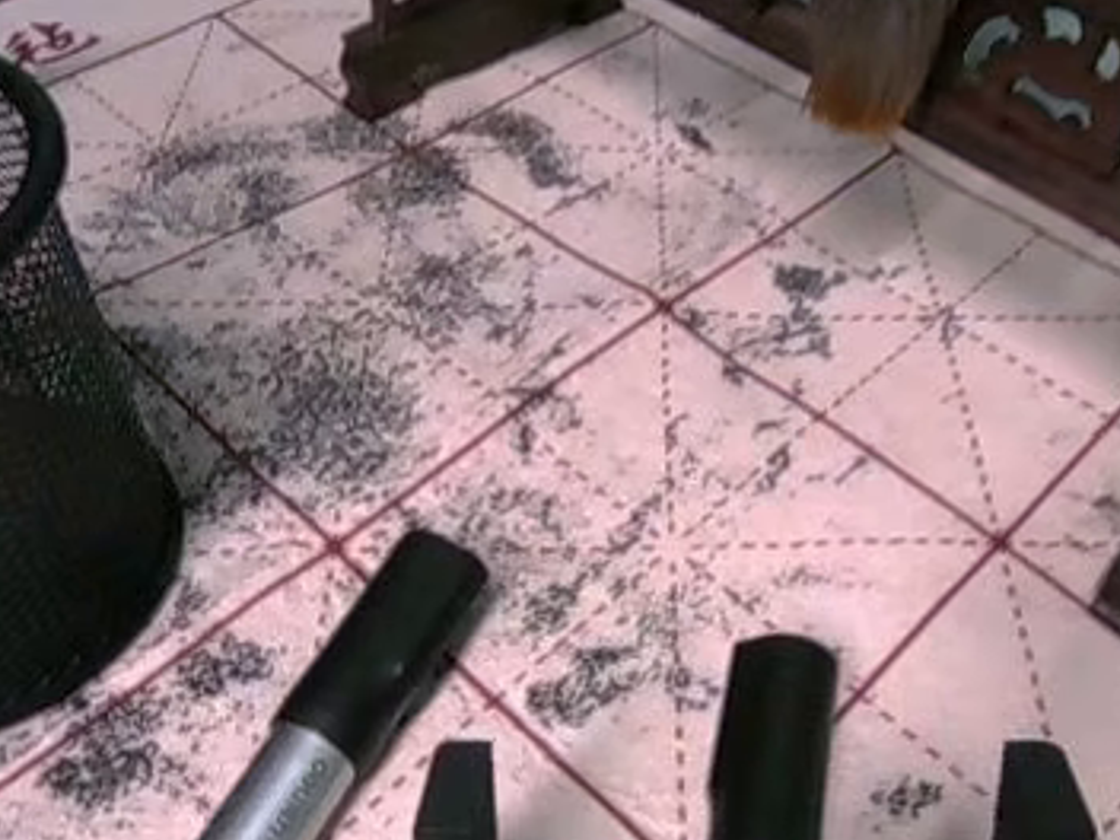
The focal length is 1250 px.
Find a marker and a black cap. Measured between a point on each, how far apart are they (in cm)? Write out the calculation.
Marker: pixel (373, 672), depth ≈ 22.4 cm
Black cap: pixel (771, 758), depth ≈ 21.6 cm
Difference across the image ≈ 7.2 cm
Depth difference = 22.4 − 21.6 = 0.8 cm
Distance = √(difference across the image² + depth difference²) = √(7.2² + 0.8²) = 7.2 cm
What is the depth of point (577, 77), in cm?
38.9
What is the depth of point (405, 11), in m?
0.362
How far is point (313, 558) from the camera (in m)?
0.260
